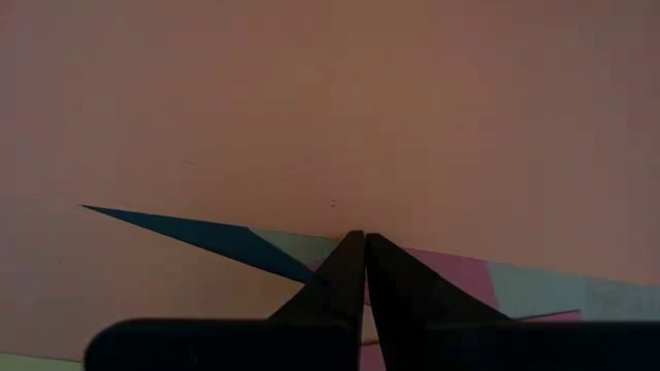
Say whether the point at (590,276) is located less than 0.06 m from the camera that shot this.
No.
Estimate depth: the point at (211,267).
Approx. 0.10 m.
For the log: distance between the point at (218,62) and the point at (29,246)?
Approx. 0.07 m.
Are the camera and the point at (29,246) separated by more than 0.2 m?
No.
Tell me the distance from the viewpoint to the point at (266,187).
Approx. 0.10 m.
